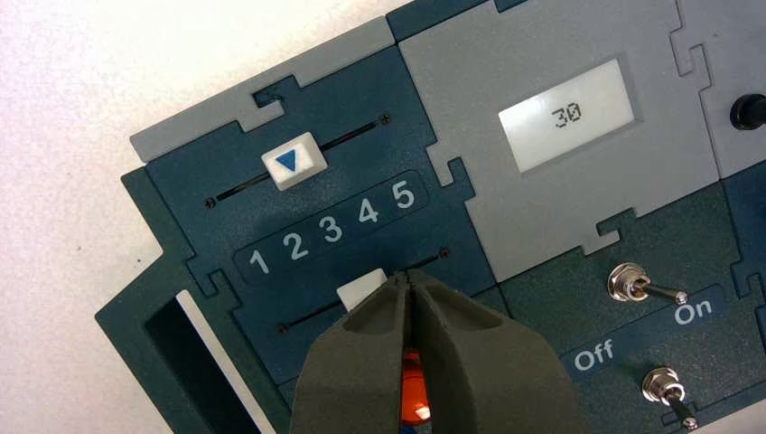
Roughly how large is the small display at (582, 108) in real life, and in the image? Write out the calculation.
Real size ~ 4.9 cm
Opposite edges: (510, 142), (626, 89)
Size in the image = sqrt((626 - 510)**2 + (142 - 89)**2) = 128 px
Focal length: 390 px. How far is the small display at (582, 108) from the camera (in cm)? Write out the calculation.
Depth = focal length * real size / size in the image = 390 * 4.9 / 128 = 14.9 cm
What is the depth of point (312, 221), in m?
0.15
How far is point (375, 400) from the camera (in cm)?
6.9
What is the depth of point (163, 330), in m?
0.16
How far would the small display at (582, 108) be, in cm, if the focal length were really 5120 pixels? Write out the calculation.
Depth = focal length * real size / size in the image = 5120 * 4.9 / 128 = 196.0 cm
